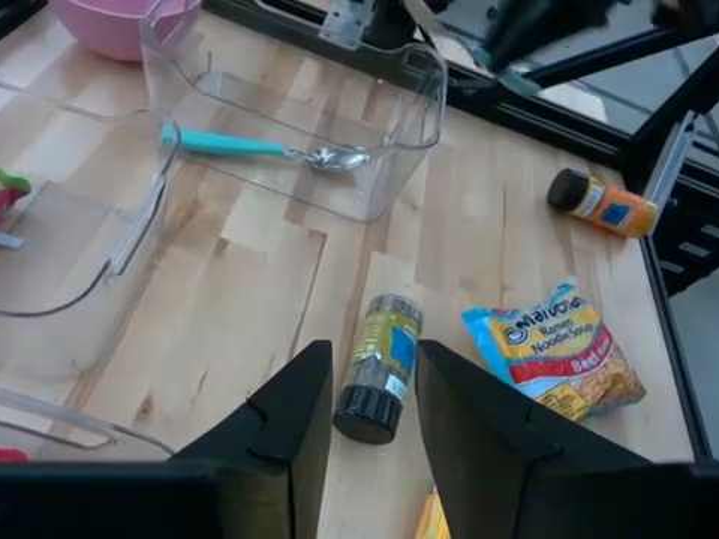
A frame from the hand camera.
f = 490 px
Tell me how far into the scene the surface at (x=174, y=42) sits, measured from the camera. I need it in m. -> About 0.499m
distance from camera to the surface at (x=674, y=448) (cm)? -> About 43.0cm
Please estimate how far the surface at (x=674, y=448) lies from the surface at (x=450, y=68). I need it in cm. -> About 50.1cm
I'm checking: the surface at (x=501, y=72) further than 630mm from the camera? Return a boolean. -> False
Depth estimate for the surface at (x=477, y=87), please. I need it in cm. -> About 62.6cm
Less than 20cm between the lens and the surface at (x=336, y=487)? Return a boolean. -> False
